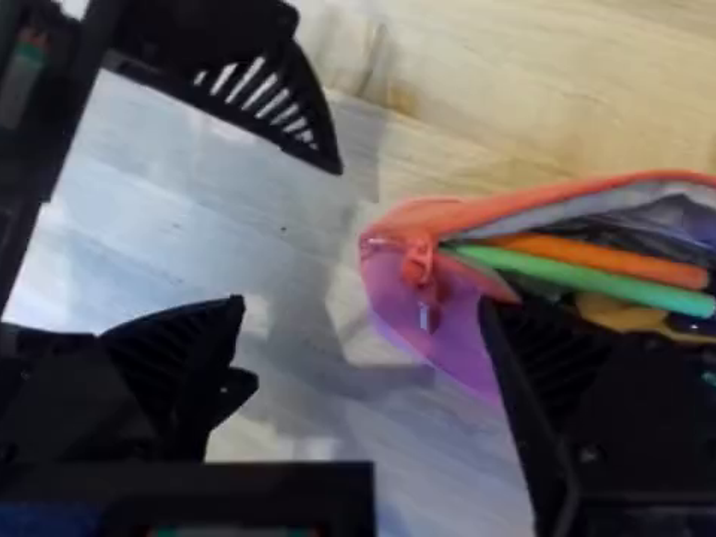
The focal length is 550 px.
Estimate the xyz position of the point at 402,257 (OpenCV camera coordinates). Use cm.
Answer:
(1.7, -0.4, 21.7)

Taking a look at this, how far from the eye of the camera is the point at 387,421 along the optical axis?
11.55 inches

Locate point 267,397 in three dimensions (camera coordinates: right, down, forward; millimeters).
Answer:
(-50, 72, 305)

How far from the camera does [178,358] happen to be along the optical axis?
151 mm

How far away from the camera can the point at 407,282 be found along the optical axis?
0.710ft

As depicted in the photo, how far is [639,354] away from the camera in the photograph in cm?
13.8

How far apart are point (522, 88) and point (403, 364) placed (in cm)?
16.3

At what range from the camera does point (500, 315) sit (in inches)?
6.60

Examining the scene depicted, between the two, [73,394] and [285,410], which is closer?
[73,394]

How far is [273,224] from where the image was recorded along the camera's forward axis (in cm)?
31.3

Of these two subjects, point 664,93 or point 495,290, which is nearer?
point 495,290

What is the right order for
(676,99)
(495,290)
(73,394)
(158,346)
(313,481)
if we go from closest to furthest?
(313,481)
(73,394)
(158,346)
(495,290)
(676,99)

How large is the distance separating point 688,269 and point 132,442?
0.216 m

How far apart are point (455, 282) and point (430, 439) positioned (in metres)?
0.116

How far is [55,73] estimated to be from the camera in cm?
14.7

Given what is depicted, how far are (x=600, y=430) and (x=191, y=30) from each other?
0.538 feet

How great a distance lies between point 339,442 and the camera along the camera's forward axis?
0.974 ft
